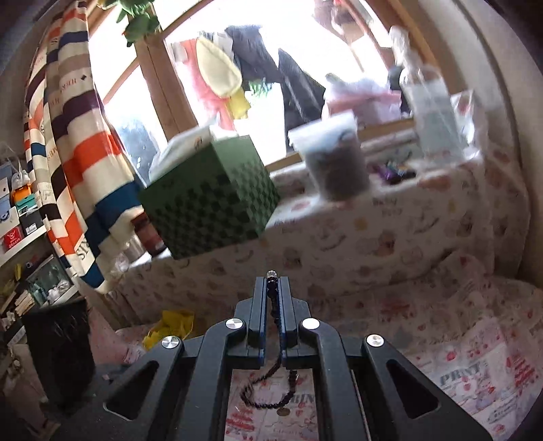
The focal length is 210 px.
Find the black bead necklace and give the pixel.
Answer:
(267, 405)

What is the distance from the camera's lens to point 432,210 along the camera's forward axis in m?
0.205

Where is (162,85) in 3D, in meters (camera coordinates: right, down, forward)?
(-0.275, -0.359, 0.378)

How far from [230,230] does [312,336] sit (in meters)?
0.212

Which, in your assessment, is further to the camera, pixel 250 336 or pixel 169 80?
pixel 169 80

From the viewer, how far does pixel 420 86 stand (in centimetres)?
18.3

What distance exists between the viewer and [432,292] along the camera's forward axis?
21.3 cm

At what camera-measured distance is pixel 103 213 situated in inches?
13.51

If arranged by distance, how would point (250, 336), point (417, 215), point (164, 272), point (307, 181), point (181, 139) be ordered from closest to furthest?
point (250, 336), point (417, 215), point (181, 139), point (307, 181), point (164, 272)

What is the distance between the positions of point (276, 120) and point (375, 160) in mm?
488

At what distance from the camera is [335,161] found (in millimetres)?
237

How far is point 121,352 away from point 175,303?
0.205 metres

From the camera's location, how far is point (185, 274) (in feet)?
1.251

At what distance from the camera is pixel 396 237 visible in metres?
0.236

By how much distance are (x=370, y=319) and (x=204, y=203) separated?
26.4 centimetres

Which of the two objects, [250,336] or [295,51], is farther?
[295,51]

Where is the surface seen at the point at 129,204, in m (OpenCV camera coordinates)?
(-0.316, -0.055, 0.384)

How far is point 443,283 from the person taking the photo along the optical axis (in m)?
0.210
